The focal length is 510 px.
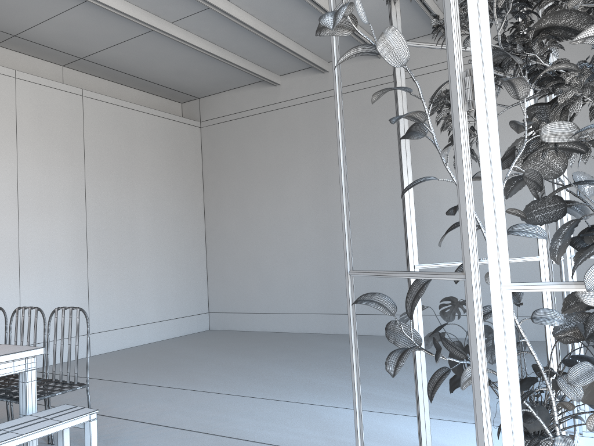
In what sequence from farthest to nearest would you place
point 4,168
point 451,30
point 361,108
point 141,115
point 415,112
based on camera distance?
point 141,115, point 361,108, point 4,168, point 415,112, point 451,30

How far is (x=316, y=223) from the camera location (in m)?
8.31

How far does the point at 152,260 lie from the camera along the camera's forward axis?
8.42 m

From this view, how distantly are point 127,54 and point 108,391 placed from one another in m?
4.79

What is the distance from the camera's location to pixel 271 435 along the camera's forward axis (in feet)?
11.9

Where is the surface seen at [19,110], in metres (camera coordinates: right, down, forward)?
(-3.62, -1.46, 6.70)

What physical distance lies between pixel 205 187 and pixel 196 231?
2.78 ft

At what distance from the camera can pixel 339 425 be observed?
3.74m

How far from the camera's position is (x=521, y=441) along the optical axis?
127cm

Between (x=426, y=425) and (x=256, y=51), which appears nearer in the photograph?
(x=426, y=425)

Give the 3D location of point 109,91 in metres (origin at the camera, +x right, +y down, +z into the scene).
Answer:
(-3.11, -2.17, 8.51)

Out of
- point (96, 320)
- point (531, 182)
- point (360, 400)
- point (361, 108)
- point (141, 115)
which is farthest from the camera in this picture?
point (141, 115)

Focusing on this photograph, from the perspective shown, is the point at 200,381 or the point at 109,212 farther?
the point at 109,212

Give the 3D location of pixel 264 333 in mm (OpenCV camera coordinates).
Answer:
(-540, 1845, 8633)

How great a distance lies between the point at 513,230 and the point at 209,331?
8.23 m

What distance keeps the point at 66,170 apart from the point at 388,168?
15.2ft

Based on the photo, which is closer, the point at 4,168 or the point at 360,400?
the point at 360,400

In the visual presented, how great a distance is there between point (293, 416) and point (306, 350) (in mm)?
2812

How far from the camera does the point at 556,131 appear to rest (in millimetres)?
1715

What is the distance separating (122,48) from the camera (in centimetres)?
730

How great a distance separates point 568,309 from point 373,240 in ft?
17.5

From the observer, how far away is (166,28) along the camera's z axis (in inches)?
257

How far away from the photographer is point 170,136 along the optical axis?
898 centimetres
